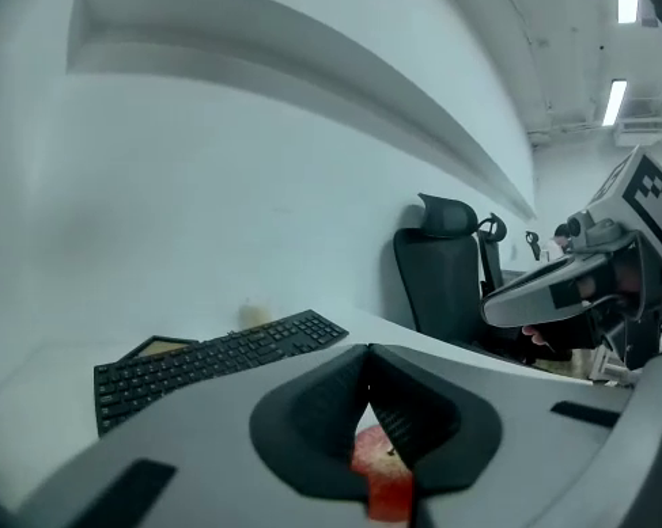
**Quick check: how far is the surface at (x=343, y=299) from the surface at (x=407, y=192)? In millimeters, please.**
About 502 millimeters apart.

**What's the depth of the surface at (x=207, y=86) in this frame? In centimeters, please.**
36.3 centimeters or so.

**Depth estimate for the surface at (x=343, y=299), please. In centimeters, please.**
Around 64.3 centimeters.

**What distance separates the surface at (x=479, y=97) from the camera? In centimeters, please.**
Roughly 84.3 centimeters.

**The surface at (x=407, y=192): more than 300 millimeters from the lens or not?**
yes

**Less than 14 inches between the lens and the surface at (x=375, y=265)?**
no

